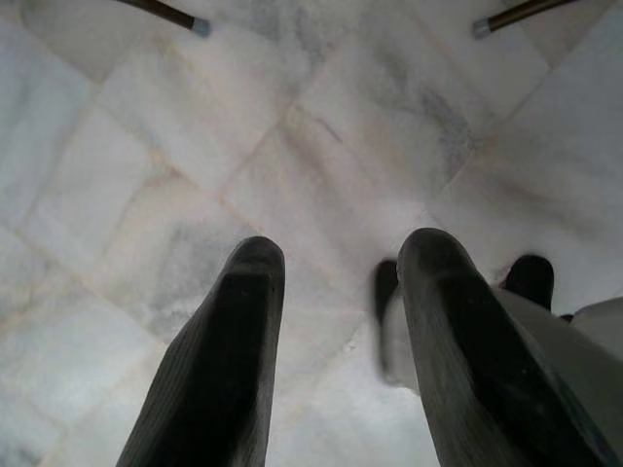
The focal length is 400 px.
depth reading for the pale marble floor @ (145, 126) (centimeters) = 70.2
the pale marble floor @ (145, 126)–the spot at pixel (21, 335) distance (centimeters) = 44.3
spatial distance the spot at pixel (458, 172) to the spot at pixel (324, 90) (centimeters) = 25.9
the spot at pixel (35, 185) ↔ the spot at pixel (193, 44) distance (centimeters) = 38.2
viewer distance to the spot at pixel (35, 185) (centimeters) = 72.5
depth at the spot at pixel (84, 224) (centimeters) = 71.6
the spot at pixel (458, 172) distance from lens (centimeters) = 65.6
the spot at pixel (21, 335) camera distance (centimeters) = 73.3
